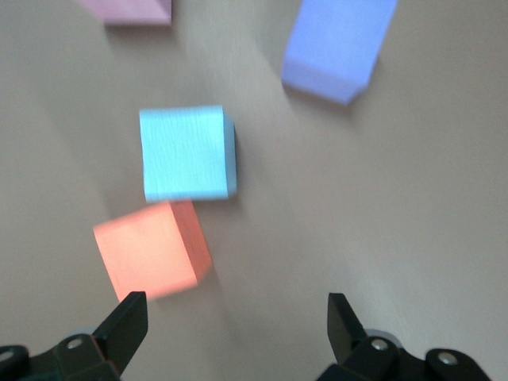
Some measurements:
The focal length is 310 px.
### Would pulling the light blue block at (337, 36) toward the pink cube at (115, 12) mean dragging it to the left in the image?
Yes

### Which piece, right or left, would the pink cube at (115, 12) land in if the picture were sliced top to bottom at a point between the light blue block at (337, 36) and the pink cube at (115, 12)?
Left

